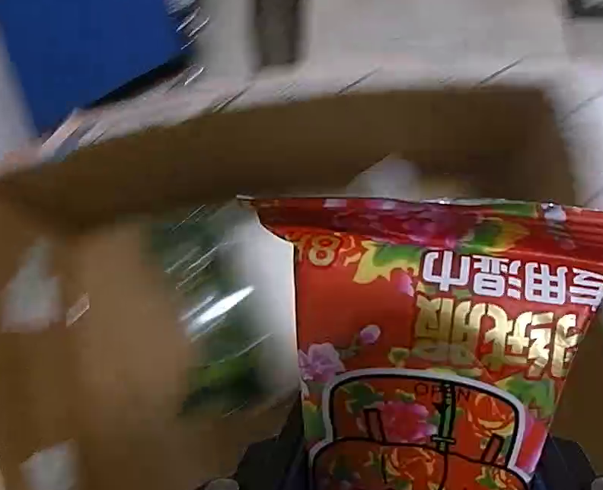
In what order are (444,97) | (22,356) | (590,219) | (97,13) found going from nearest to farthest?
1. (590,219)
2. (444,97)
3. (22,356)
4. (97,13)

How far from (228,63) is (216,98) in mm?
508

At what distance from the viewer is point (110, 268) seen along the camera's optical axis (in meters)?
0.333

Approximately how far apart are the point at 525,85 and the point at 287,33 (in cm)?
58.5

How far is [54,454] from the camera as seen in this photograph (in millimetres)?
272

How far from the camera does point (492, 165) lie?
0.932 feet

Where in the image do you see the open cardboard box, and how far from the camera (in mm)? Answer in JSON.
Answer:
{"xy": [102, 338], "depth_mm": 328}

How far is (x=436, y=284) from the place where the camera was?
0.253ft

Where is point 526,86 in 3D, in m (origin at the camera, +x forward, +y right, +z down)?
(0.203, 0.108, -0.082)

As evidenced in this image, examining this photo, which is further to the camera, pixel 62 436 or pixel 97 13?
pixel 97 13

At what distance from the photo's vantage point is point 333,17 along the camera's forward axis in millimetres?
669

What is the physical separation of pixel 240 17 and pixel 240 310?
606 millimetres

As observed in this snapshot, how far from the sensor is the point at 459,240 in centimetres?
7.8

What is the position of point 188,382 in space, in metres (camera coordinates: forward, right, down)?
(0.310, -0.082, 0.093)

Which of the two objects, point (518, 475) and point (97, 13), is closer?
point (518, 475)

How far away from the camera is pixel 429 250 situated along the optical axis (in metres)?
0.078

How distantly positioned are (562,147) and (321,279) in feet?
0.521

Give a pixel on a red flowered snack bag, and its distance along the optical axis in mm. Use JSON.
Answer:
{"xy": [446, 369], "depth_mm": 76}

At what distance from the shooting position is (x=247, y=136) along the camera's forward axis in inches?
10.52
